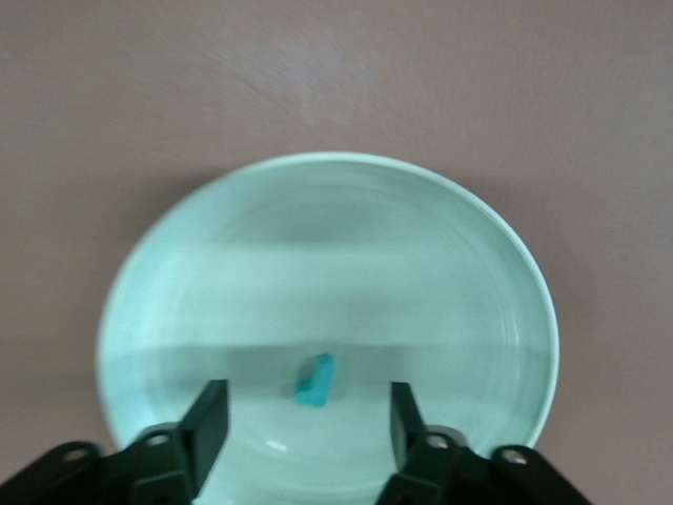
Can you tell me the distance from the gripper's fingers to the green plate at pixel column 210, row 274? Answer: I'd put it at 7.2 cm.
